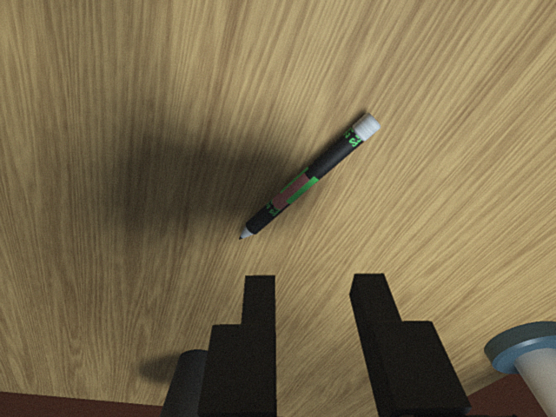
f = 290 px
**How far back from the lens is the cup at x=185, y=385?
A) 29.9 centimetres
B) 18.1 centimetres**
A

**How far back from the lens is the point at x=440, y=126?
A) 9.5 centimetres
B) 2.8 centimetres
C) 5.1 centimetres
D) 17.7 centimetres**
D

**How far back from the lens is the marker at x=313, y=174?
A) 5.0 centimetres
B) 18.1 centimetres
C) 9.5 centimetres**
B

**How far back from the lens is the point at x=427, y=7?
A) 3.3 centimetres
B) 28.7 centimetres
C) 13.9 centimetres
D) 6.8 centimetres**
C

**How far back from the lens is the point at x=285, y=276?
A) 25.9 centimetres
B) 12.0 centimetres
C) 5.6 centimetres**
A

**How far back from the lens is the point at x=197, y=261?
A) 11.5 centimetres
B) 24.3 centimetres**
B

